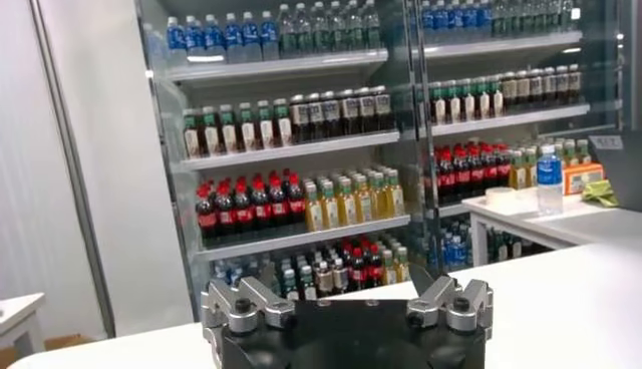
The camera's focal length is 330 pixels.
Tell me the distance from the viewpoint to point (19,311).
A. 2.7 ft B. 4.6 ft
A. 2.7 ft
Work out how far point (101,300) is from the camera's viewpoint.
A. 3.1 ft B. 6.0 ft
B. 6.0 ft
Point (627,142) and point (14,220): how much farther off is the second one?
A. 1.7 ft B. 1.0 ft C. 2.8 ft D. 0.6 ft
C. 2.8 ft
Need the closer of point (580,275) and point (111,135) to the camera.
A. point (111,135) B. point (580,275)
B. point (580,275)
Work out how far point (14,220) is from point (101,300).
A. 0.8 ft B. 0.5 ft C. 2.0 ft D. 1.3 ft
C. 2.0 ft
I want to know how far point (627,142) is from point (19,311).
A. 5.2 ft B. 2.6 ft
A. 5.2 ft
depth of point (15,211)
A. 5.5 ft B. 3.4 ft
A. 5.5 ft
